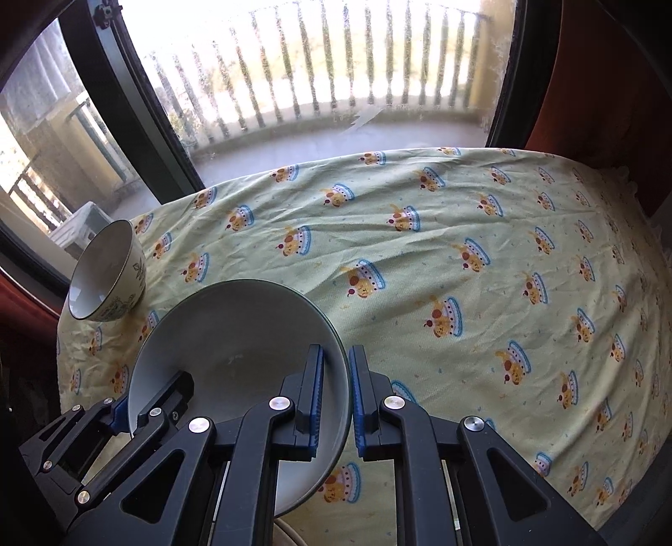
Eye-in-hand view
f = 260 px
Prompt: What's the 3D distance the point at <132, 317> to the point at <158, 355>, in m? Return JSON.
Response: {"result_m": 0.17}

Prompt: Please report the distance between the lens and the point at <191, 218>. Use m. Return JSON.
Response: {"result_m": 0.29}

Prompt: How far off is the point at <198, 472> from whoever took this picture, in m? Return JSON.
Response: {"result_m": 0.05}

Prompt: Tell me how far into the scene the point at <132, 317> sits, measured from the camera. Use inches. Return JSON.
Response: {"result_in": 9}

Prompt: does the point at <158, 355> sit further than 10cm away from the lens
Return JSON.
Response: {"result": true}

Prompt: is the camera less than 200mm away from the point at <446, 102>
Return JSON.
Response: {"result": false}

